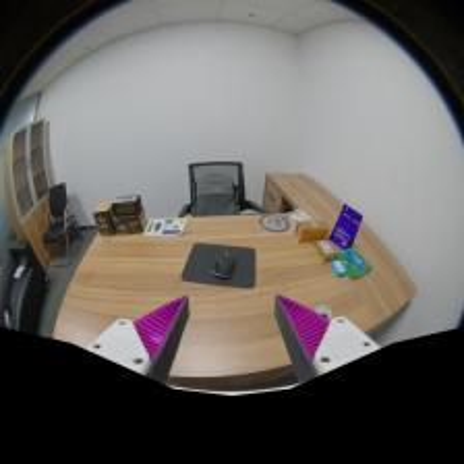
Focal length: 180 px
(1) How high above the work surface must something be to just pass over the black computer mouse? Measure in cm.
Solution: 4.6
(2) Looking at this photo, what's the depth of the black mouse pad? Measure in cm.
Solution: 67.4
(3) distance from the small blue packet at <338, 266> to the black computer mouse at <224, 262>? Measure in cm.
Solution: 45.8
